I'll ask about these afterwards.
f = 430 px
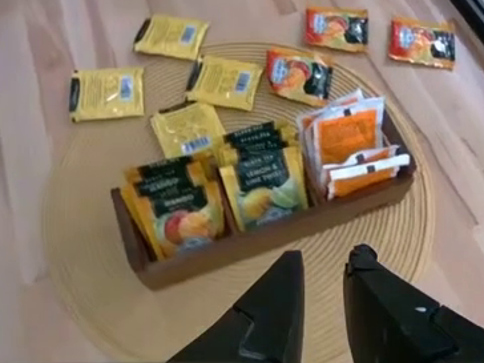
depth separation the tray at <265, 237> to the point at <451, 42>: 0.12 m
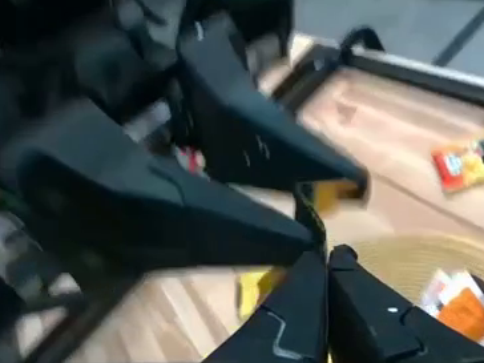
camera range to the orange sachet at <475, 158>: 0.45 m
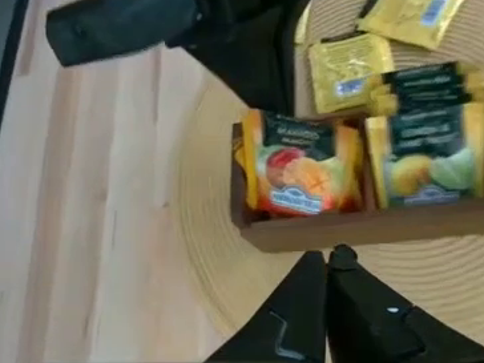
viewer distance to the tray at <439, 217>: 0.24 m
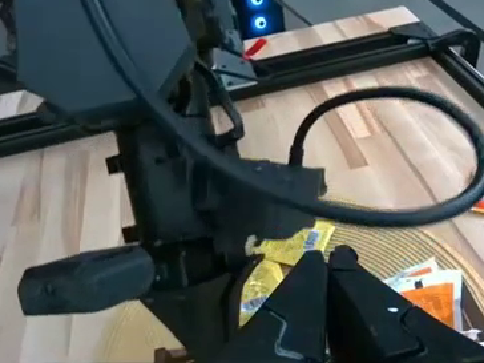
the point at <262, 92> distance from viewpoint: 0.67 m
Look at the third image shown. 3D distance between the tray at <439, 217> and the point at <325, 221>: 0.07 m
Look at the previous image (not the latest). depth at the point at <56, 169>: 0.43 m
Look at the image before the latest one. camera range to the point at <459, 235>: 0.27 m
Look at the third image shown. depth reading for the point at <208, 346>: 0.31 m
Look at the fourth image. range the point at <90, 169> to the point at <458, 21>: 2.53 m
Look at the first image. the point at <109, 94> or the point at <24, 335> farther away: the point at <109, 94>
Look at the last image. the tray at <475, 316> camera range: 0.29 m
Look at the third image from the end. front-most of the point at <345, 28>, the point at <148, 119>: the point at <148, 119>
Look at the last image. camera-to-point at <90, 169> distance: 0.61 m
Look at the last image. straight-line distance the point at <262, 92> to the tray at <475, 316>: 0.46 m
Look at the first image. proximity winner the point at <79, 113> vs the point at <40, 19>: the point at <79, 113>
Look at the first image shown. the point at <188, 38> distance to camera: 0.50 m
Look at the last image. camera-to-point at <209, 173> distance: 0.24 m
